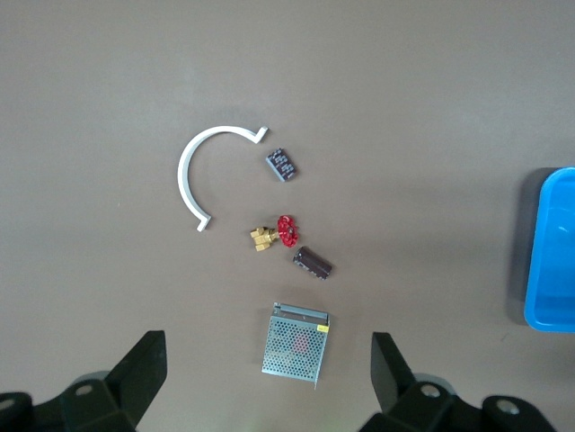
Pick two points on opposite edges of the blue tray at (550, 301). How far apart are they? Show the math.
Real size ~ 25.0 cm
Edges: (549, 175), (549, 330)
Size in pixels = 330 - 175 = 155 px
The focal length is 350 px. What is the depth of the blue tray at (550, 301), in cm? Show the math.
Distance = focal length * real size / size in pixels = 350 * 25.0 / 155 = 56.5 cm
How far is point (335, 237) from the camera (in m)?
0.585
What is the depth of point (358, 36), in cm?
52.0
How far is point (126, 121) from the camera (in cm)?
57.0
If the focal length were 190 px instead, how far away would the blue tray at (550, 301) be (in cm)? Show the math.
Distance = focal length * real size / size in pixels = 190 * 25.0 / 155 = 30.6 cm
